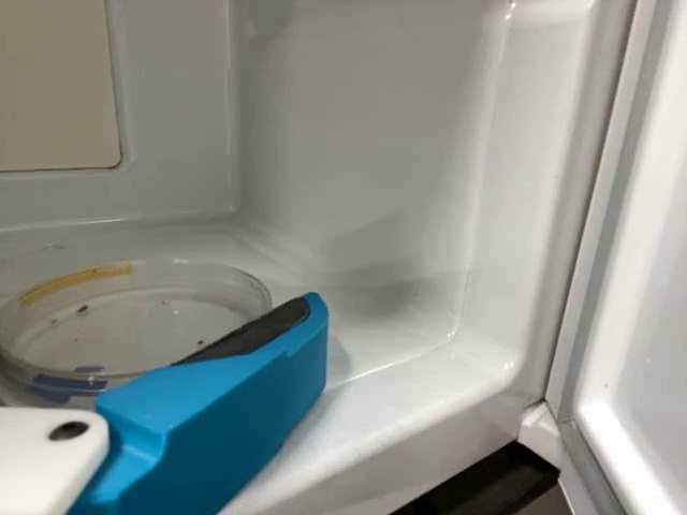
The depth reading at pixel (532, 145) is 5.7 inches.
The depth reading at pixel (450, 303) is 7.1 inches.
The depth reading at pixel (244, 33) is 10.7 inches.
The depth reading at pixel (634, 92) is 4.9 inches.
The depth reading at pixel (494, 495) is 6.6 inches.
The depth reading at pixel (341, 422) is 5.5 inches.
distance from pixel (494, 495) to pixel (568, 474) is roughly 1.0 inches
